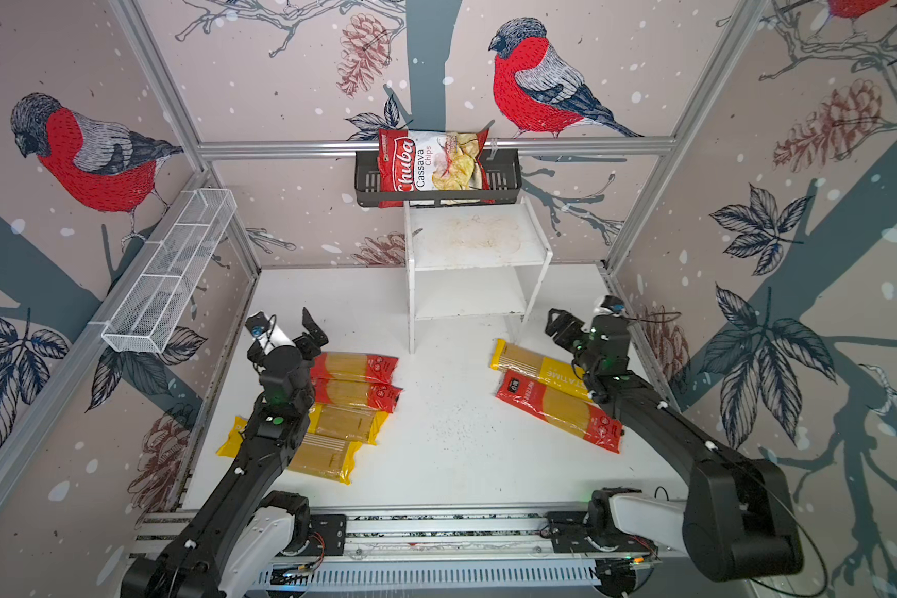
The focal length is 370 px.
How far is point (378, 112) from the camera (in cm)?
91.4
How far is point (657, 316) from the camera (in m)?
1.051
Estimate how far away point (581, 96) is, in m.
0.886
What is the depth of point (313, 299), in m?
1.151
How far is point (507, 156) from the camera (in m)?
0.946
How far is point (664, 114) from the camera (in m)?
0.908
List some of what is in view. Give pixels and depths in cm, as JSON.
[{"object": "white wire mesh basket", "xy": [176, 262], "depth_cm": 81.7}, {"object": "red cassava chips bag", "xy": [408, 160], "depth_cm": 88.1}, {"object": "white two-tier shelf", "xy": [485, 262], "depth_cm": 78.2}]
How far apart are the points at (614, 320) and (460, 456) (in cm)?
44.5
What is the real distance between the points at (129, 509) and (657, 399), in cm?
98.5
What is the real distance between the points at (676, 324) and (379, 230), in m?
0.862
